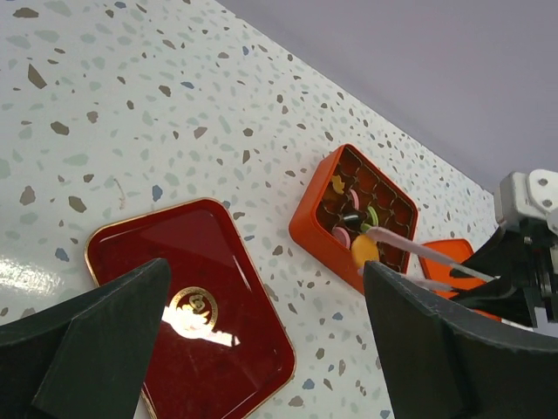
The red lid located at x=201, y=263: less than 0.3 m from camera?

No.

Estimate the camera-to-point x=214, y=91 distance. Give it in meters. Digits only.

0.517

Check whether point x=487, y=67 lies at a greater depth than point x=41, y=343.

Yes.

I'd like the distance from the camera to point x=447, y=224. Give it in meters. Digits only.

0.740

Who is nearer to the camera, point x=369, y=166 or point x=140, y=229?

point x=140, y=229

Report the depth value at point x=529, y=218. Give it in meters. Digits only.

0.245

